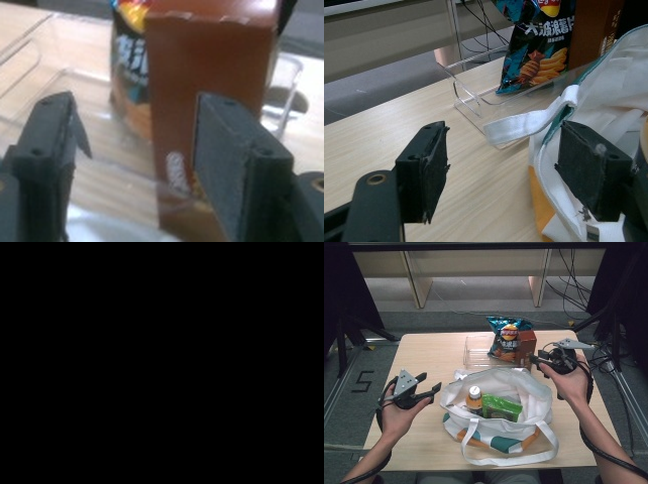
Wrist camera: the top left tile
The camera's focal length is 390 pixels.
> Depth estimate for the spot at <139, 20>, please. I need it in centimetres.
Looks like 24.9 centimetres.
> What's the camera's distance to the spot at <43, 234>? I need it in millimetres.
It's roughly 75 millimetres from the lens.
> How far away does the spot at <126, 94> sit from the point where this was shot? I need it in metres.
Looks like 0.296 metres.
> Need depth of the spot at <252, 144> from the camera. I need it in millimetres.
79 millimetres, roughly.
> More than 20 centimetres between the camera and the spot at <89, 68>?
yes
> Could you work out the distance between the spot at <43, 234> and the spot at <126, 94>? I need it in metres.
Straight line: 0.225 metres.
